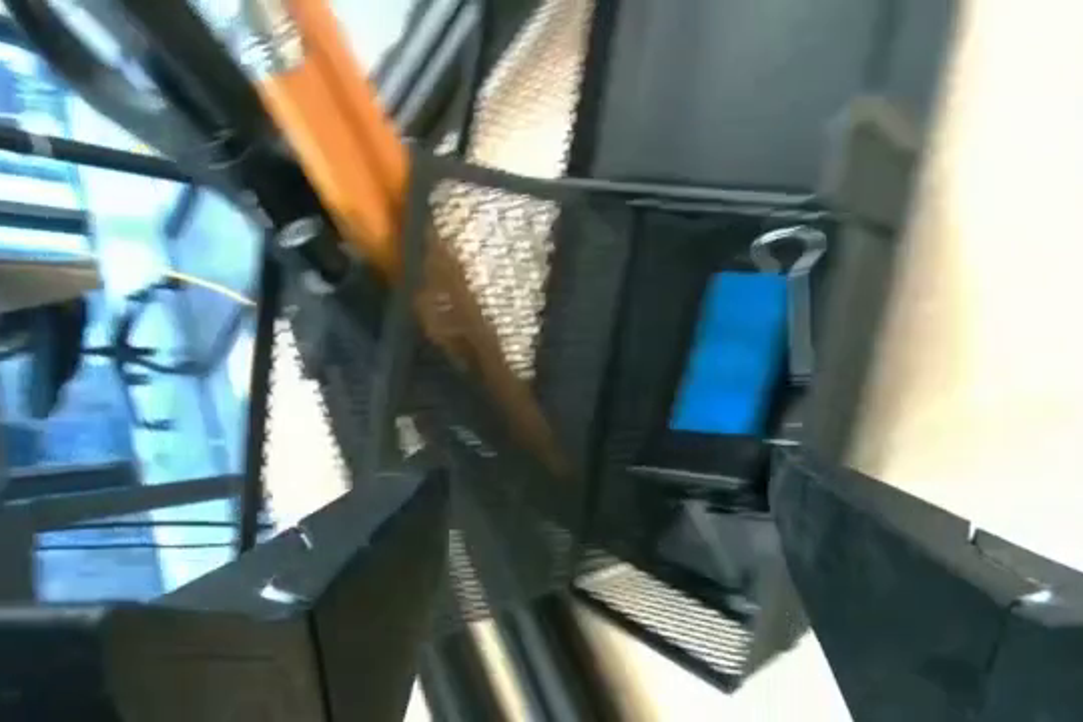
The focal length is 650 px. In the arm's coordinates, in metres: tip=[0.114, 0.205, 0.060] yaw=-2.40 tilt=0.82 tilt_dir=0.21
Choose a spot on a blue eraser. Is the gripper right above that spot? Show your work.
Blue eraser: at (735, 351)
Spot straight below the gripper: (762, 456)
Error right in the image ≈ -0.010 m
Error up in the image ≈ 0.024 m
Image right, in the arm's axes = (cos(yaw), sin(yaw)) = (cos(-2.40), sin(-2.40)) = (-0.737, -0.675)
Image up, in the arm's axes = (-sin(yaw), cos(yaw)) = (0.675, -0.737)
Move = error right × image right + error up × image up = -0.010 × (-0.737, -0.675) + 0.024 × (0.675, -0.737) = (0.024, -0.011) m
New position = tip + move = (0.114, 0.205) + (0.024, -0.011) = (0.138, 0.194) m
Distance to move = √(0.024² + (-0.011)²) = 0.026 m
Lined up (within 0.02 m)? 0.026 ≥ 0.02, so no
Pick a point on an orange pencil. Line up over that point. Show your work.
Orange pencil: at (329, 121)
Spot straight below the gripper: (762, 456)
Error right in the image ≈ -0.020 m
Error up in the image ≈ 0.054 m
Image right, in the arm's axes = (cos(yaw), sin(yaw)) = (cos(-2.40), sin(-2.40)) = (-0.737, -0.675)
Image up, in the arm's axes = (-sin(yaw), cos(yaw)) = (0.675, -0.737)
Move = error right × image right + error up × image up = -0.020 × (-0.737, -0.675) + 0.054 × (0.675, -0.737) = (0.051, -0.026) m
New position = tip + move = (0.114, 0.205) + (0.051, -0.026) = (0.165, 0.179) m
Distance to move = √(0.051² + (-0.026)²) = 0.057 m
Lined up before the move (within 0.02 m)? 0.057 ≥ 0.02, so no
